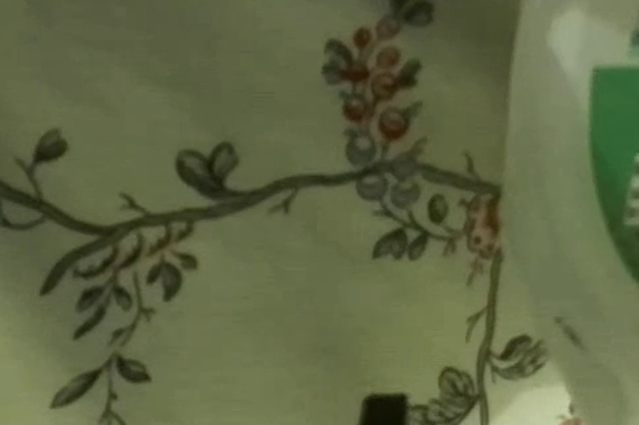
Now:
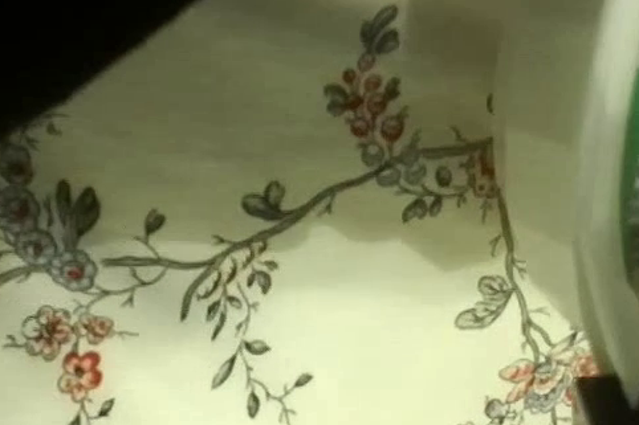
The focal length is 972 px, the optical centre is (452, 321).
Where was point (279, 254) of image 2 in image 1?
[202, 249]
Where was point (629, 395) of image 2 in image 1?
moved
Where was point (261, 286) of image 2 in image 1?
[166, 287]
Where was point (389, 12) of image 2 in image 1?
out of view
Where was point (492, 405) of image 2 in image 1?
out of view
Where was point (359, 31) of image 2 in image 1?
out of view
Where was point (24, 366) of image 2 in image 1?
out of view
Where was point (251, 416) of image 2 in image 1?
out of view
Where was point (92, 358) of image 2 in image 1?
out of view
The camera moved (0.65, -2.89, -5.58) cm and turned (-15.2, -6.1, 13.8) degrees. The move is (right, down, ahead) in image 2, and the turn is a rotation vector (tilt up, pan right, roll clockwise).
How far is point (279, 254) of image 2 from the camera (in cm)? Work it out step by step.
Same point in image 1: (202, 249)
Lens distortion: small
Corrected for the turn = (202, 249) rotated by (15.2, 6.1, -13.8) degrees = (258, 38)
Parallax in y = 38 − 254 = -216 px
Pixels from centre = 38 − 321 = -283 px
Depth = (focal length × move down − pixels from centre × move ahead) / parallax = (972 × (-2.89) − (-283) × (-5.58)) / (-216) = (-2809.08 − 1579.14) / (-216) = -4388.22 / (-216) = 20.3 cm
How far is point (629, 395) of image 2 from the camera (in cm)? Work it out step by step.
Same point in image 1: it moved, so can't triangulate
Estimated depth ≈ 15.6 cm
